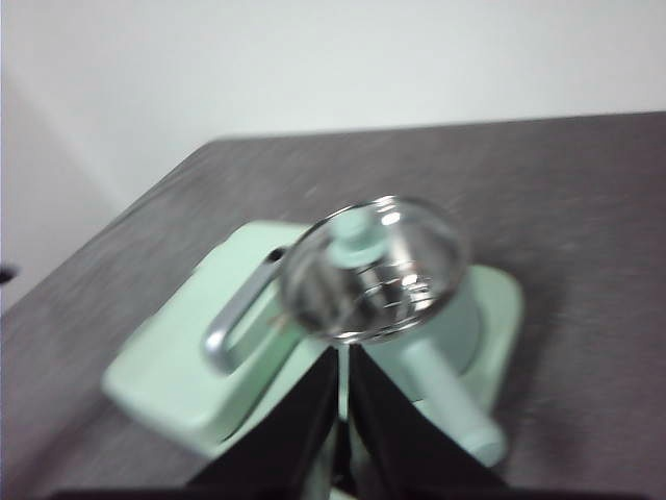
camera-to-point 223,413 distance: 15.4 in
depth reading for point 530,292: 18.8 in
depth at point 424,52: 29.0 in
